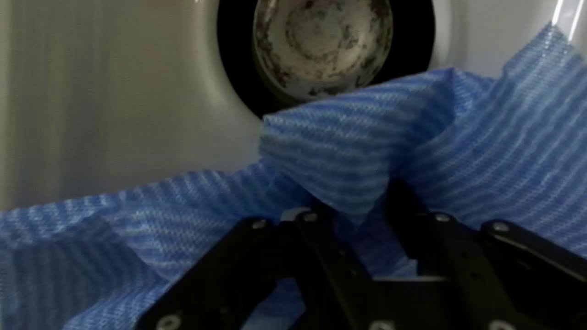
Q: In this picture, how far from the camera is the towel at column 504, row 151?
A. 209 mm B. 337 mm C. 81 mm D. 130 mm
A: D.
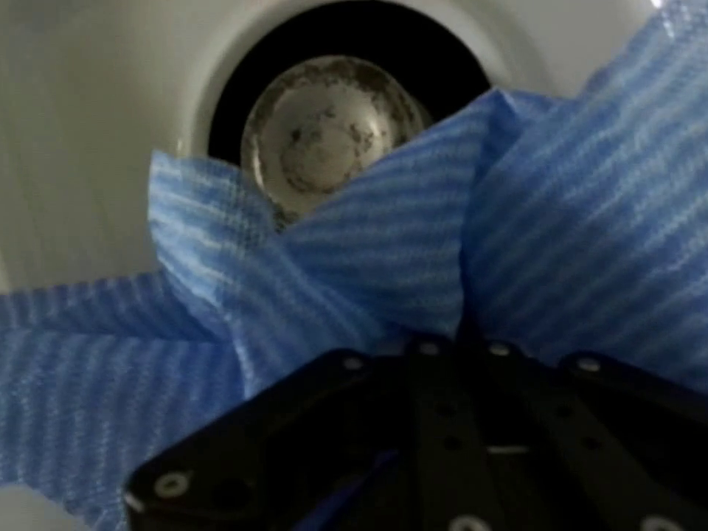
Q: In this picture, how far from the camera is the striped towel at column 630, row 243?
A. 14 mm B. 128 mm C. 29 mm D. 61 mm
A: B.
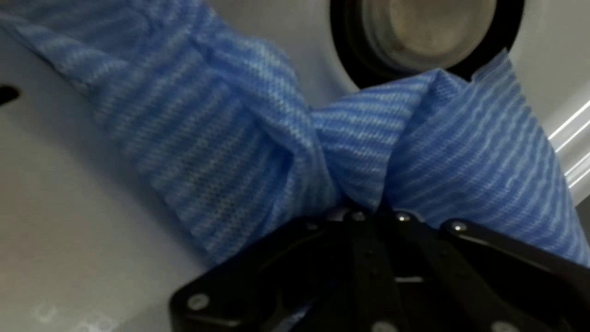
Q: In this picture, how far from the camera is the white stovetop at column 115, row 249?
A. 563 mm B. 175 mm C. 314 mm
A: B.
